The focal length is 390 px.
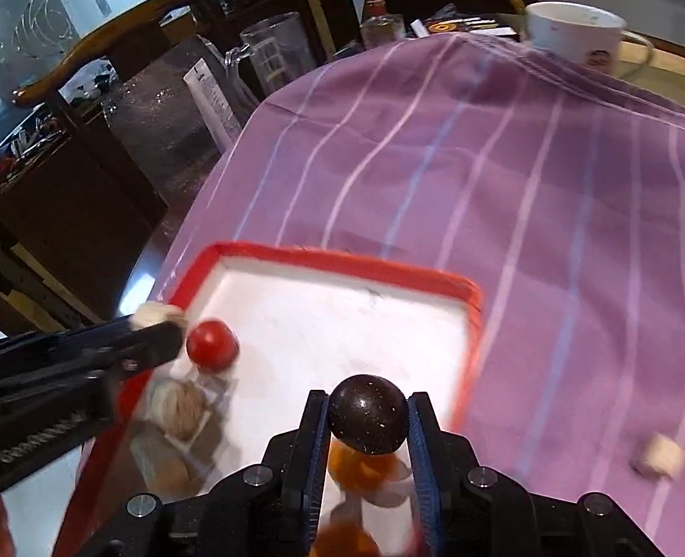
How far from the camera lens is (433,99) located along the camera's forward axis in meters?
0.32

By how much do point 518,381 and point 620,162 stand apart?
22.5 cm

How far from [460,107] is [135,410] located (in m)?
0.36

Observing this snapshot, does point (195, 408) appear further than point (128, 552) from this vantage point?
Yes

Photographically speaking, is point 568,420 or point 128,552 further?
point 568,420

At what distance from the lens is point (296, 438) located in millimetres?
90

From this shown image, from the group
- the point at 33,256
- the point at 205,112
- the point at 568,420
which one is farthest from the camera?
the point at 33,256

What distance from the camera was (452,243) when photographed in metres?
0.23

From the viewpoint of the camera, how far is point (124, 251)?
1058mm

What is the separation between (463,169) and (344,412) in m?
0.21

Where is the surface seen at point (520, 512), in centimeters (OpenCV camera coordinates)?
(3.4, 4.5, 5.9)

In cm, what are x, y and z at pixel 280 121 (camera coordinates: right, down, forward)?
(-5.6, -14.0, 32.2)

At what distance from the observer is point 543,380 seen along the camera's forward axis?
0.18 metres

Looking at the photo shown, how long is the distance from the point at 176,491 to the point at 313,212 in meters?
0.21

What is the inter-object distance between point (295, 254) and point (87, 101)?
3.526 feet

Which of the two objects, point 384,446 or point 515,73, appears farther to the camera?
point 515,73

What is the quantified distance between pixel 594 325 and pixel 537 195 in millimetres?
108

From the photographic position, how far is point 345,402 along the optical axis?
0.11 m

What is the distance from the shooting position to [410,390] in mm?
197

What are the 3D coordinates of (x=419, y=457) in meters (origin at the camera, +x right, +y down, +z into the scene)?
(0.019, 0.046, 0.090)

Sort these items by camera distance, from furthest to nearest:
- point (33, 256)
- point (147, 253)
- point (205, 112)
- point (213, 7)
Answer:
point (33, 256), point (213, 7), point (147, 253), point (205, 112)

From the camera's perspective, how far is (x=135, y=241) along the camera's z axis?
107.2 centimetres

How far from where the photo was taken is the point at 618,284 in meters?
0.19
